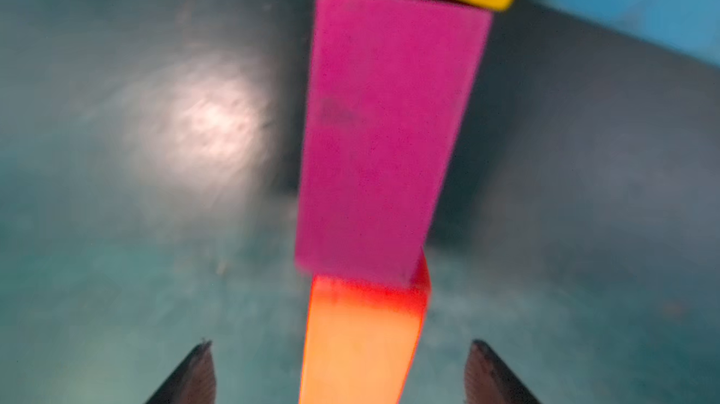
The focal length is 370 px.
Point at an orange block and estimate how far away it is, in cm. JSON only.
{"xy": [366, 319], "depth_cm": 9.9}
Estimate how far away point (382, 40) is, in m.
0.068
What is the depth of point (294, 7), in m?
0.079
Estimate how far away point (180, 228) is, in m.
0.108
